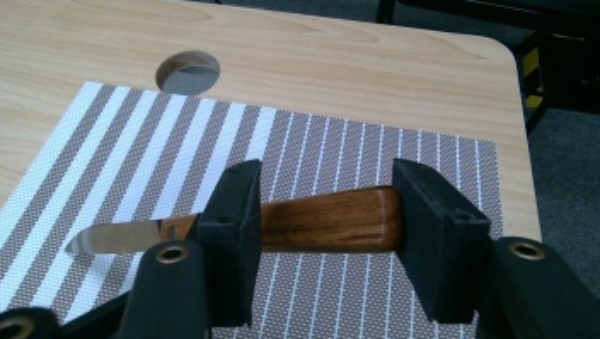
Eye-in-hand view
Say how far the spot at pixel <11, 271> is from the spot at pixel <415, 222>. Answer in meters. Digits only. 0.231
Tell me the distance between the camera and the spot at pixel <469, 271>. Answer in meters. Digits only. 0.073
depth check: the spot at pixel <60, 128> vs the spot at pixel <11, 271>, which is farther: spot at pixel <60, 128>
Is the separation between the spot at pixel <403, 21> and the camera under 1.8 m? yes
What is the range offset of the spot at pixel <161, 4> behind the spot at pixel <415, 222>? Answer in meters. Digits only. 0.244
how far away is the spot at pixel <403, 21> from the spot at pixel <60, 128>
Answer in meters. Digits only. 1.311
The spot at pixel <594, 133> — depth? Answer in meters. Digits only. 1.147
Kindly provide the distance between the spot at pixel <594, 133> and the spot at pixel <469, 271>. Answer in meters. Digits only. 1.393
